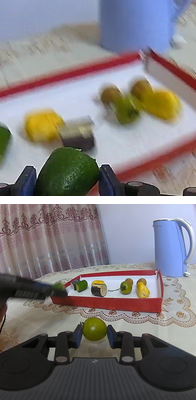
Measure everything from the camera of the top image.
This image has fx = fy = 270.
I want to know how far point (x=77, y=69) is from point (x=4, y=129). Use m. 0.147
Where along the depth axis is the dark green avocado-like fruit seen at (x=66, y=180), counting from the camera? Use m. 0.134
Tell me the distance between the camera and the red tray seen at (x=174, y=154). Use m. 0.256
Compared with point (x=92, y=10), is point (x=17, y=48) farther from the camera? no
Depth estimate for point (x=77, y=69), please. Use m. 0.383
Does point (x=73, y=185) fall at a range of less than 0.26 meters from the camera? yes
